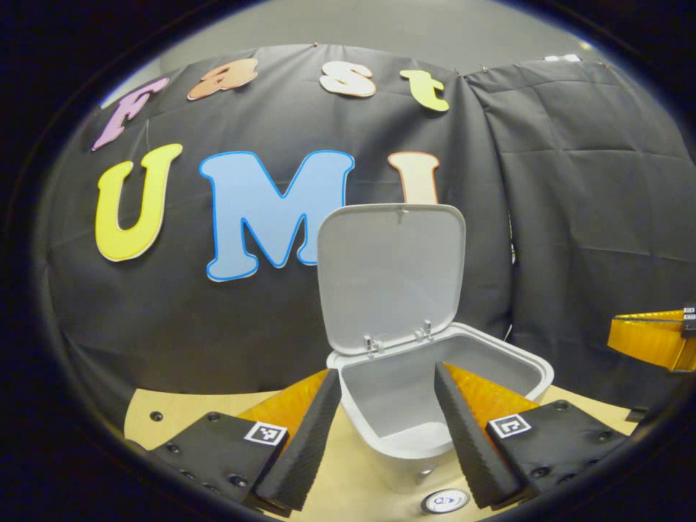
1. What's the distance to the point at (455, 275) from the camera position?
Close to 0.41 m.
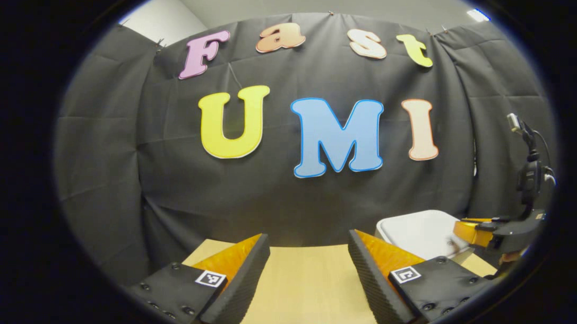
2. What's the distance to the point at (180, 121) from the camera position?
Close to 0.73 m.
